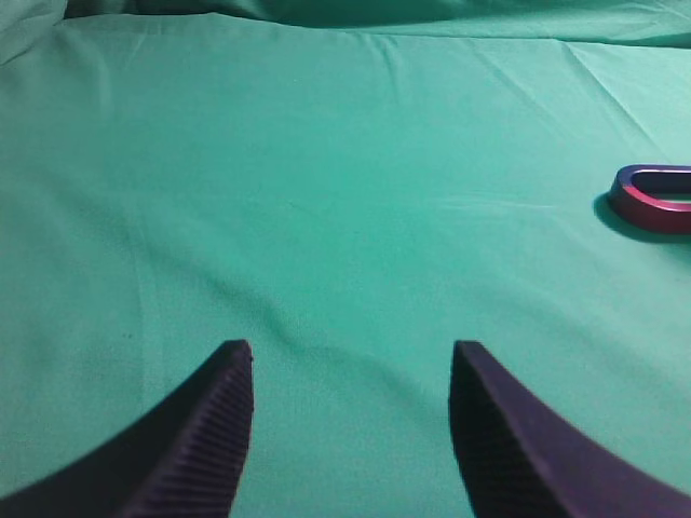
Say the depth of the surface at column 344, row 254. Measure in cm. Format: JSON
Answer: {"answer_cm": 29.8}
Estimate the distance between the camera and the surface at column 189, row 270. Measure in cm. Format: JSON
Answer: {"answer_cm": 28.1}
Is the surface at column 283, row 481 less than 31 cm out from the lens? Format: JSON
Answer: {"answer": true}
